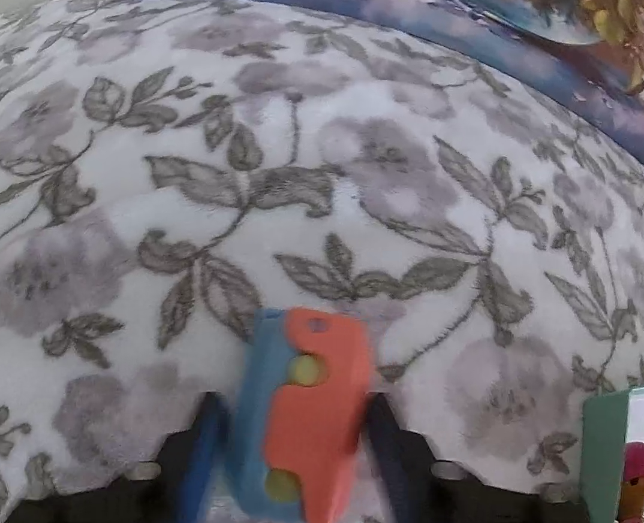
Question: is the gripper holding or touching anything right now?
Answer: it looks like it has an orange and blue plastic object with yellow-green round bits between its fingers.

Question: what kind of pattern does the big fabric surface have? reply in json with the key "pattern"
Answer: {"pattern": "flowers and leaves"}

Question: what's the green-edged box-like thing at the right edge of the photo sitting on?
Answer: the blanket

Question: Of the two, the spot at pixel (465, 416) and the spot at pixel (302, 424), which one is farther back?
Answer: the spot at pixel (465, 416)

